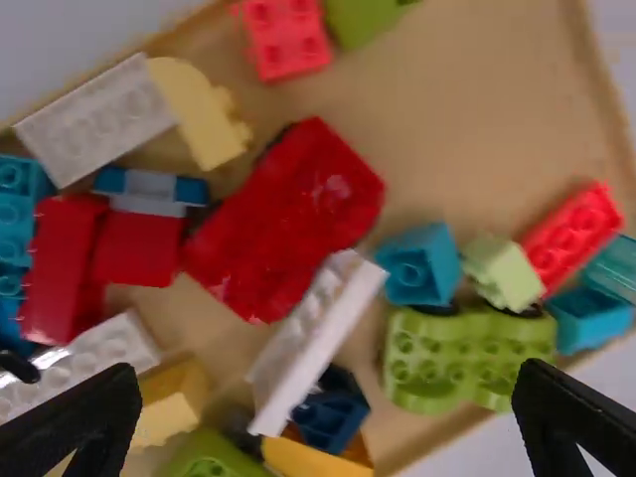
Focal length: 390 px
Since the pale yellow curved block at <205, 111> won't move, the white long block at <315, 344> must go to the left in the image to meet it.
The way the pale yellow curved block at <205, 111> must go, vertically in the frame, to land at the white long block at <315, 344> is down.
